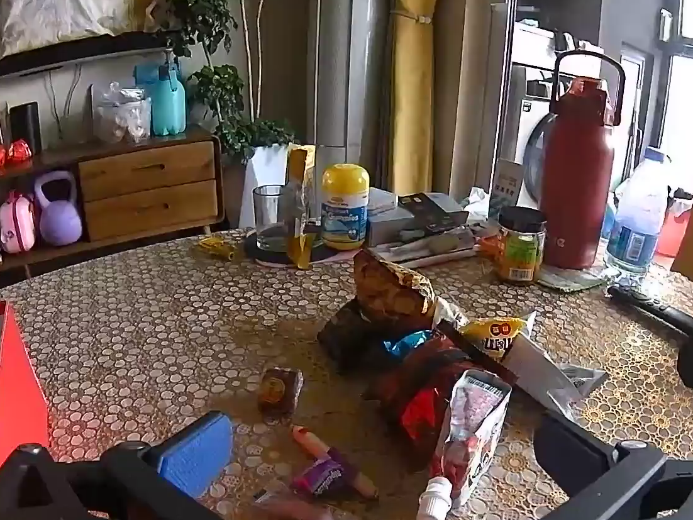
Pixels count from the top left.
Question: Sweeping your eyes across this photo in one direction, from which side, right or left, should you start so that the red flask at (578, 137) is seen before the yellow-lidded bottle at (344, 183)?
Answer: right

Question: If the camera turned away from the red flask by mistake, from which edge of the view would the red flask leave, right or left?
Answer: right

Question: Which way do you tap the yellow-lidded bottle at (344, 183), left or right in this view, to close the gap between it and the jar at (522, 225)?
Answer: right

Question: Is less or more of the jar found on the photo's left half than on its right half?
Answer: less

